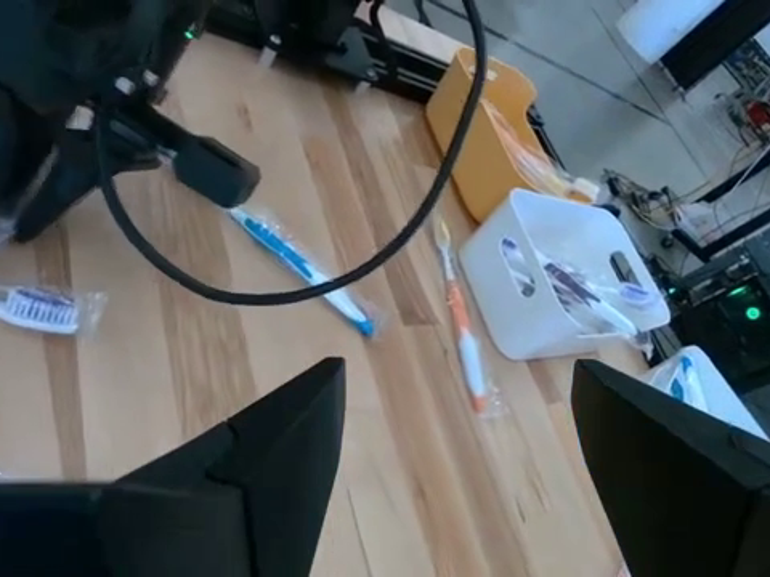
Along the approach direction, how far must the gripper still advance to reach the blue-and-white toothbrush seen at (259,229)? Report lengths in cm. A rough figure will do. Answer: 26
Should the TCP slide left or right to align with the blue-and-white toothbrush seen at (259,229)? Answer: left
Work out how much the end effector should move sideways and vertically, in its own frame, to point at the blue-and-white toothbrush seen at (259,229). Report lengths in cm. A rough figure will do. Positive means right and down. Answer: -12, 3
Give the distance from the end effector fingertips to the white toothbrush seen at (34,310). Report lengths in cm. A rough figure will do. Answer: 23
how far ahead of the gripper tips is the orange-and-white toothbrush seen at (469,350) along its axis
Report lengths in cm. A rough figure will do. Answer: 29
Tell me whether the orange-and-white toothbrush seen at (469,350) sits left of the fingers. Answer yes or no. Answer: no
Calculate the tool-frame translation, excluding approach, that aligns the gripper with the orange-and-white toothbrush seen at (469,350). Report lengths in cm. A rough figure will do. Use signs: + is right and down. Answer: 4, 14
